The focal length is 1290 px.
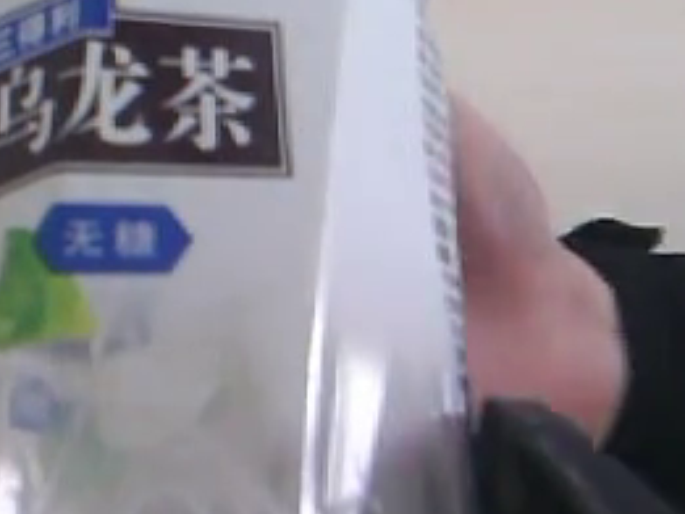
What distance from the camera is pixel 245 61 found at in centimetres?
12.1

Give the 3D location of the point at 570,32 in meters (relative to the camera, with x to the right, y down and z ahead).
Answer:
(0.116, -0.116, 0.677)

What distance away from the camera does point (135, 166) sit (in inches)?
4.56

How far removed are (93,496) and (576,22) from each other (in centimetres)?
61.1

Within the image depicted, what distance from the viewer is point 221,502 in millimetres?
109

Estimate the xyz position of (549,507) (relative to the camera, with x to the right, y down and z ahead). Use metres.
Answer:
(0.015, 0.019, 0.104)

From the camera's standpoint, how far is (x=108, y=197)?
0.376 feet

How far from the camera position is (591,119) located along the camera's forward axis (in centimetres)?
63.6

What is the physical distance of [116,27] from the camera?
11.9 centimetres

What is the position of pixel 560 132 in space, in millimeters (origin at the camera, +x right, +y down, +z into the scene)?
(100, -59, 619)

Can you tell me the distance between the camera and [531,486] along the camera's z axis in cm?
10.7

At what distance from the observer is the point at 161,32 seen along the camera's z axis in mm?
120

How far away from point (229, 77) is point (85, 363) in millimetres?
30

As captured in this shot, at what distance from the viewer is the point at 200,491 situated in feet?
0.36
